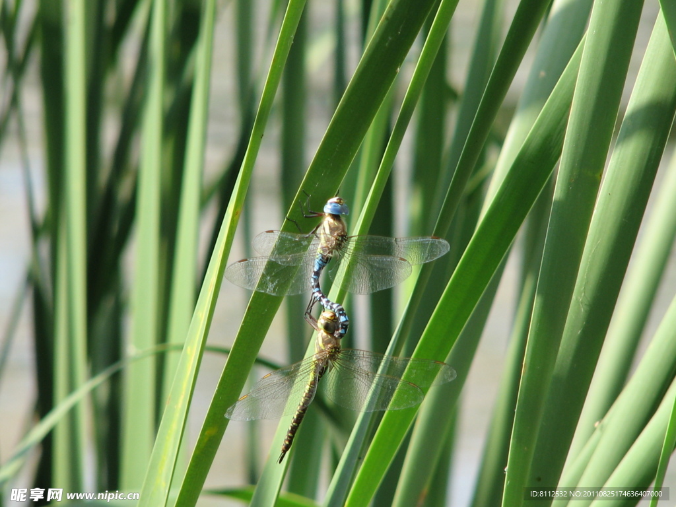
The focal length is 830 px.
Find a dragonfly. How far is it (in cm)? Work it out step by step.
Pixel: (338, 381)
Endpoints: (227, 410), (448, 365)
Span in the image = √((448 - 227)² + (410 - 365)²) = 226 px
True span ≈ 8.0 cm
Depth = focal length · true span / span in the image = 830 · 8.0 / 226 = 29.4 cm
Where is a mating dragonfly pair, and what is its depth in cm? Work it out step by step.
Pixel: (333, 322)
Endpoints: (280, 462), (337, 197)
Span in the image = √((337 - 280)² + (462 - 197)²) = 271 px
True span ≈ 9.8 cm
Depth = focal length · true span / span in the image = 830 · 9.8 / 271 = 30.0 cm
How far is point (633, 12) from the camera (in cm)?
20.2
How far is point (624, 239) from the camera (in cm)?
21.1
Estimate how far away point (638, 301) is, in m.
0.29
